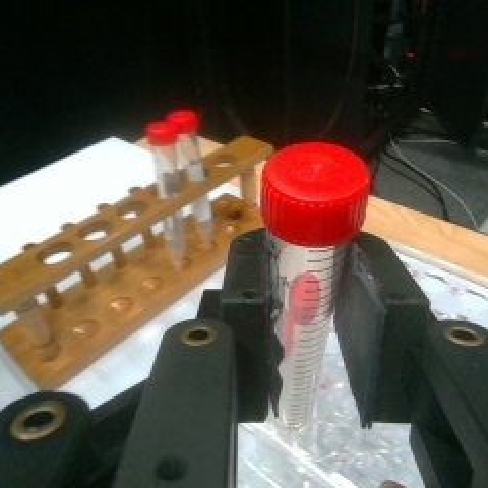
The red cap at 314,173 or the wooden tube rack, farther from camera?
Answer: The wooden tube rack
